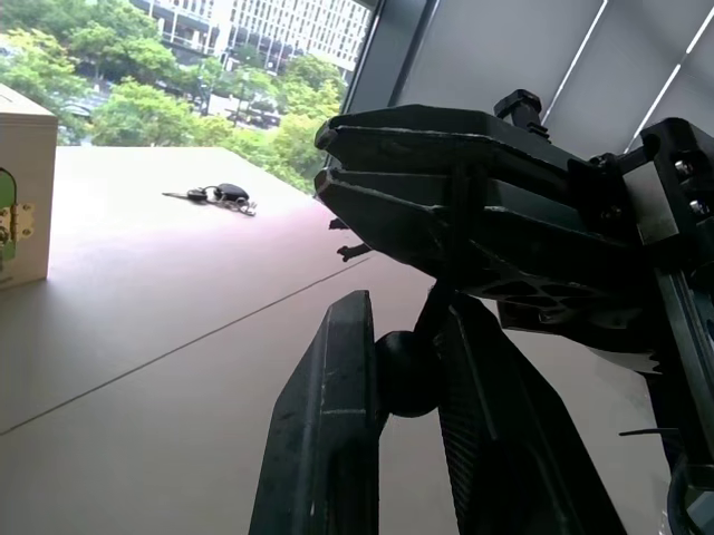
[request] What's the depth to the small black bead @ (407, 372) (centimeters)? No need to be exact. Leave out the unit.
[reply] 8
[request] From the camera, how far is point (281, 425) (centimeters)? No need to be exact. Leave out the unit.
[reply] 7
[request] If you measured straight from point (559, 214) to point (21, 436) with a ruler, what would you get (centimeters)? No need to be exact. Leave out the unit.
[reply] 29
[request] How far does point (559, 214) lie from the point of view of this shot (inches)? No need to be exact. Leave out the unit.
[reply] 3
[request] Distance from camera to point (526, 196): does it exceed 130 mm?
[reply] no
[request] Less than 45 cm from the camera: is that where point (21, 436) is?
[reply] yes
